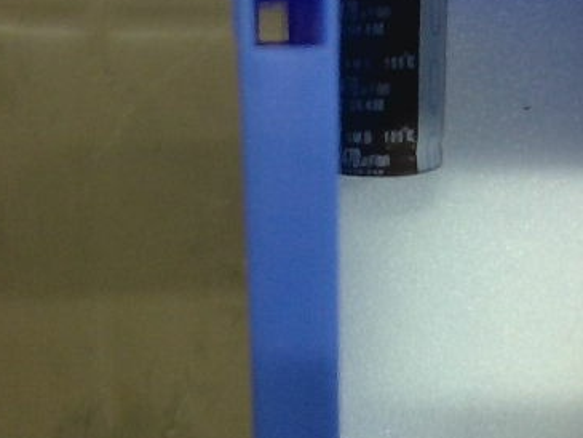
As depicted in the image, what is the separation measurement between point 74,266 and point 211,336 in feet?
0.263

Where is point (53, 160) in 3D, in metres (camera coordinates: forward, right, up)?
(0.360, -0.117, 0.029)

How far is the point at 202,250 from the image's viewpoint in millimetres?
376

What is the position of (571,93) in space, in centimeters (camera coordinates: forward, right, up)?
(29.3, 10.9, 4.9)

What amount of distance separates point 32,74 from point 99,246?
0.090m

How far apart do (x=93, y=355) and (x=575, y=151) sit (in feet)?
0.844

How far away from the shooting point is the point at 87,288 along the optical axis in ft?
1.244

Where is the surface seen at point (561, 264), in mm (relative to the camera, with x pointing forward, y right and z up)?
(315, 114, -19)

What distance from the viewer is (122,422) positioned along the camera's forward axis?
401 millimetres

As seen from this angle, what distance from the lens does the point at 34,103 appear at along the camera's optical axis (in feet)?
1.154

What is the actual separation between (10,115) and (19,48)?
3.2 centimetres

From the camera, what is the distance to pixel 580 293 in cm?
31.9

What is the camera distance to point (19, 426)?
0.399 meters

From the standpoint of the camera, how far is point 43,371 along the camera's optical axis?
0.391 metres

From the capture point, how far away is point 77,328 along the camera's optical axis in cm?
38.5

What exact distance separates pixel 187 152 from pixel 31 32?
91 millimetres

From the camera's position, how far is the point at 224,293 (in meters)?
0.383

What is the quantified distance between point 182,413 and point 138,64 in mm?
187
